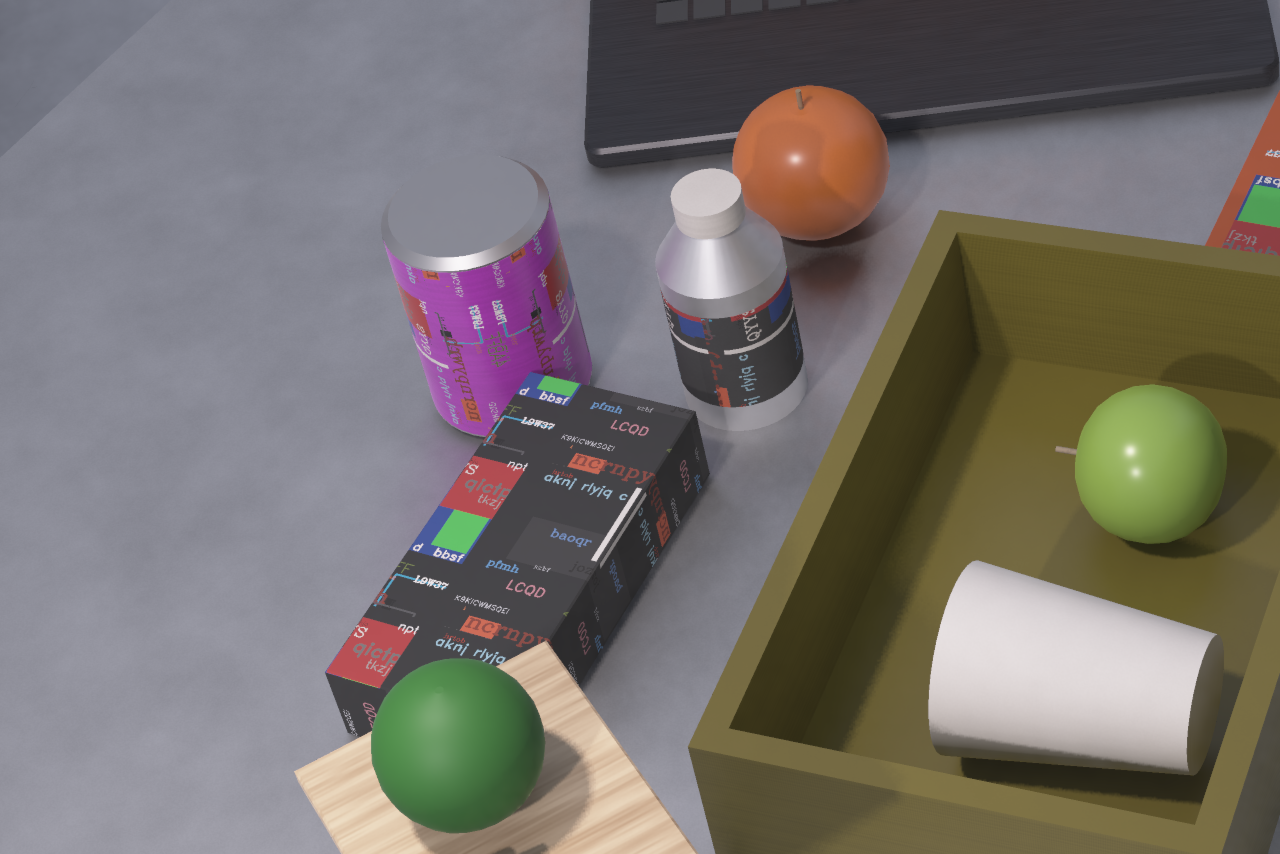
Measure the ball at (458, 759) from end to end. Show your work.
Actual span ~ 5.5 cm
Endpoints: (458, 659), (458, 832)
Apparent span = 832 - 659 = 173 px
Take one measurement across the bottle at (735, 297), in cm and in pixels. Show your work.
Actual span ~ 5.4 cm
Endpoints: (666, 311), (790, 287)
Apparent span = sqrt((790 - 666)**2 + (311 - 287)**2) = 126 px
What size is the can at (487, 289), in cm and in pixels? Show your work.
Actual span ~ 10.4 cm
Endpoints: (447, 159), (518, 386)
Apparent span = sqrt((518 - 447)**2 + (386 - 159)**2) = 238 px
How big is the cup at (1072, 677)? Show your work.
Actual span ~ 11.0 cm
Endpoints: (934, 653), (1218, 704)
Apparent span = sqrt((1218 - 934)**2 + (704 - 653)**2) = 289 px
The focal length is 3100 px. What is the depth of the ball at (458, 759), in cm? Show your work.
Distance = focal length * actual span / apparent span = 3100 * 5.5 / 173 = 98.6 cm
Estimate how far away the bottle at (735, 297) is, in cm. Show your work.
Distance = focal length * actual span / apparent span = 3100 * 5.4 / 126 = 132.9 cm
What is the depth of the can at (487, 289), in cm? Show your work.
Distance = focal length * actual span / apparent span = 3100 * 10.4 / 238 = 135.5 cm
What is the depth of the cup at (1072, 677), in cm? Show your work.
Distance = focal length * actual span / apparent span = 3100 * 11.0 / 289 = 118.0 cm
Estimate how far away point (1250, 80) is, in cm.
145.5
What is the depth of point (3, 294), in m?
1.513
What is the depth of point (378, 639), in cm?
125.6
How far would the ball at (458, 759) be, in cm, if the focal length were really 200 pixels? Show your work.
Distance = focal length * actual span / apparent span = 200 * 5.5 / 173 = 6.4 cm
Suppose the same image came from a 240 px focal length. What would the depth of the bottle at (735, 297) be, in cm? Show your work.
Distance = focal length * actual span / apparent span = 240 * 5.4 / 126 = 10.3 cm
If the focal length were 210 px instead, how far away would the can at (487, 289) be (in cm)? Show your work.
Distance = focal length * actual span / apparent span = 210 * 10.4 / 238 = 9.2 cm
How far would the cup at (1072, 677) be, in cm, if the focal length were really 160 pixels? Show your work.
Distance = focal length * actual span / apparent span = 160 * 11.0 / 289 = 6.1 cm
